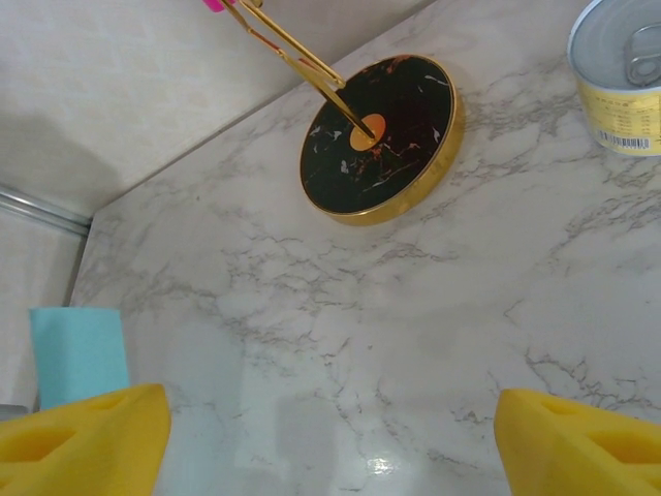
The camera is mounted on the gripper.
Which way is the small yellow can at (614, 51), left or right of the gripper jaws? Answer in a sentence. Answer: In the photo, the small yellow can at (614, 51) is found to the right of the gripper.
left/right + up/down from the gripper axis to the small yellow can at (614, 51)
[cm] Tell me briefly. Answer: The gripper should go 13.8 centimetres right and 7.9 centimetres up.
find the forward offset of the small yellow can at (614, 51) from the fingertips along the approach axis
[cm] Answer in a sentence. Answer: Along where the gripper points, the separation between its tips and the small yellow can at (614, 51) is 15.3 centimetres.
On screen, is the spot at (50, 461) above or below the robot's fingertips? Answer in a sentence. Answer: The spot at (50, 461) appears below the robot's fingertips in the shot.
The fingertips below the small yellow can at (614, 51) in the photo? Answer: Yes.
